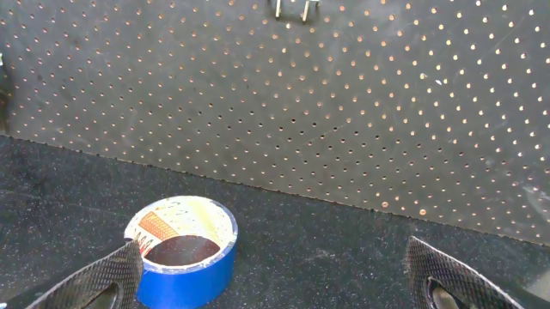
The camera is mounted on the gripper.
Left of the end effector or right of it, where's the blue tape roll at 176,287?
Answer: It's left for the blue tape roll at 176,287.
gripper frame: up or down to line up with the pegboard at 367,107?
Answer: You'd move down.
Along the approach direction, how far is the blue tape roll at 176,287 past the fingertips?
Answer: Still 6.6 centimetres.
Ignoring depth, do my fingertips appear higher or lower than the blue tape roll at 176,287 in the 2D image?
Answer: The fingertips are higher in the 2D image.
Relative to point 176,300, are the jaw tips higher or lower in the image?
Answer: In the image, the jaw tips appear higher than point 176,300.
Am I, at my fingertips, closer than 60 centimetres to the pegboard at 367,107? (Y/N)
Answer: Y
